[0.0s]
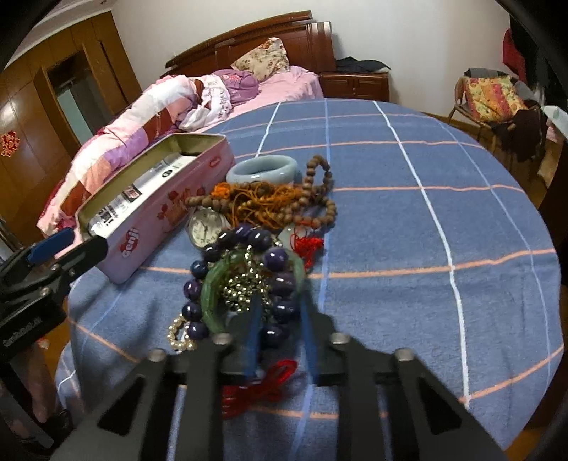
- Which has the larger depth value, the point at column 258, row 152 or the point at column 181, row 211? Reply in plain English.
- The farther one is the point at column 258, row 152.
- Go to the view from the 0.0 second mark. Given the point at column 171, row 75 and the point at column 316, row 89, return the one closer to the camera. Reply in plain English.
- The point at column 171, row 75, by the look of it.
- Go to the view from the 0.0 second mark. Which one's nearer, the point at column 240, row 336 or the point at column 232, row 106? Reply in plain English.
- The point at column 240, row 336 sits closer.
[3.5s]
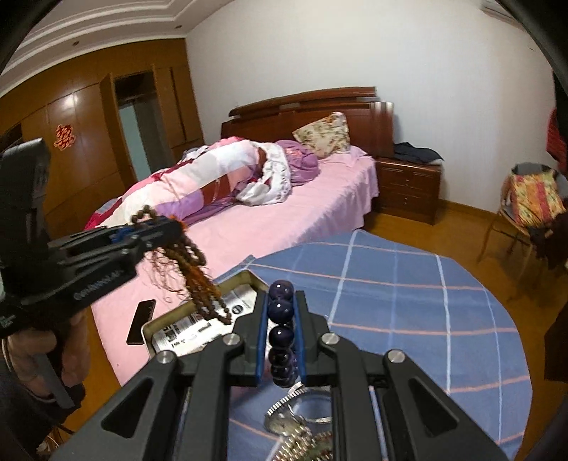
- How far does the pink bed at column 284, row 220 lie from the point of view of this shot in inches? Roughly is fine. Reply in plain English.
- I'd estimate 35 inches.
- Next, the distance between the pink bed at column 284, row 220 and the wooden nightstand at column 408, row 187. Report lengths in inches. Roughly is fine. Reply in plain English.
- Best guess: 45 inches.
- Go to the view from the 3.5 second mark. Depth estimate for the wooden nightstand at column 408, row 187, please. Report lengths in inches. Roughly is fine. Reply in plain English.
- That's 55 inches.
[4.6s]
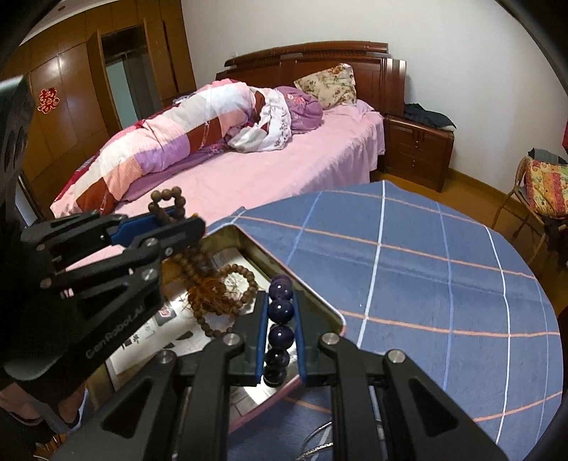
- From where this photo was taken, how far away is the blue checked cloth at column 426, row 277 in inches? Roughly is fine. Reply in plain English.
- The depth is 7 inches.
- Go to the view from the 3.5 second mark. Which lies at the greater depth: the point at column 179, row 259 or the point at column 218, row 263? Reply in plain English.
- The point at column 218, row 263 lies farther out.
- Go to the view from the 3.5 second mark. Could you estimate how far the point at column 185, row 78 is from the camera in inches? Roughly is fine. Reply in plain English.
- Around 92 inches.
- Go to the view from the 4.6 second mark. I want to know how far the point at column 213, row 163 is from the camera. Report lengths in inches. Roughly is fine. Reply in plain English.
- The point at column 213, row 163 sits about 32 inches away.
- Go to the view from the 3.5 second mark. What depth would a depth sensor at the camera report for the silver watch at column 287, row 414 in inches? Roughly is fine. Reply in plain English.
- Depth: 7 inches.
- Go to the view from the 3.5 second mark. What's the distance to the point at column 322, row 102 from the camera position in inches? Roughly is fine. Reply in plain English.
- 65 inches from the camera.
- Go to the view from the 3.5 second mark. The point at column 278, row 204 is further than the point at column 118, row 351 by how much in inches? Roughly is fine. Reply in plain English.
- It's 23 inches deeper.
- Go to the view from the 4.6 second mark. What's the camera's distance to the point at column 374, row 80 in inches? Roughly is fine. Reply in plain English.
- The camera is 45 inches from the point at column 374, row 80.
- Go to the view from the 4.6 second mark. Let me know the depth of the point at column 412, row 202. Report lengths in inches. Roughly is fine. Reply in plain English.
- Roughly 10 inches.
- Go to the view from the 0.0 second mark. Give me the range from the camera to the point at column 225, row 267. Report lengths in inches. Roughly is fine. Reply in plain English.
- I'd estimate 5 inches.
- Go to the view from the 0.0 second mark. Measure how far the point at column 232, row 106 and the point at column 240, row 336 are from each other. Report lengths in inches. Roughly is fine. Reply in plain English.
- About 48 inches.
